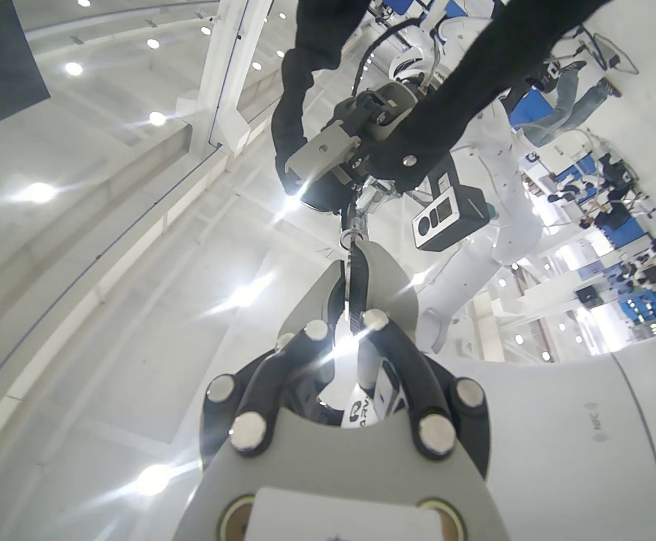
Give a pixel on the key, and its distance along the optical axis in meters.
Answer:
(348,271), 0.114 meters

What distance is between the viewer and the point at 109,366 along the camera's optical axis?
2.769 meters

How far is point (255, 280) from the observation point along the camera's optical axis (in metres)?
4.166

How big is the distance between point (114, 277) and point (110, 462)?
6.745ft

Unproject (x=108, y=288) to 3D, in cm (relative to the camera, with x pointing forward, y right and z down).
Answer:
(318.7, -277.5, 23.0)

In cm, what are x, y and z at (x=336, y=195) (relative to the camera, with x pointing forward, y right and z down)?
(18.0, 0.8, -5.4)

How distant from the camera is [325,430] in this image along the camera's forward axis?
63mm

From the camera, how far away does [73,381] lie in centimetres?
254.4

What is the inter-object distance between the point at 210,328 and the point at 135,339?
0.886 m

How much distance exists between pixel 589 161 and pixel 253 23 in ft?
16.484

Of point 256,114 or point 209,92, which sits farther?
point 256,114

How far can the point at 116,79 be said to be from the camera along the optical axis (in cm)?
385.9

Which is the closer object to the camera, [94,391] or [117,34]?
[94,391]

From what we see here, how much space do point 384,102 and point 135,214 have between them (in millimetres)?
4681

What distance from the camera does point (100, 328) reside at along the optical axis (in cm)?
293.6

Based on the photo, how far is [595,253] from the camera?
3987mm

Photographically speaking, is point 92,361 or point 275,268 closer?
point 92,361

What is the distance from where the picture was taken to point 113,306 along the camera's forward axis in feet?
10.321
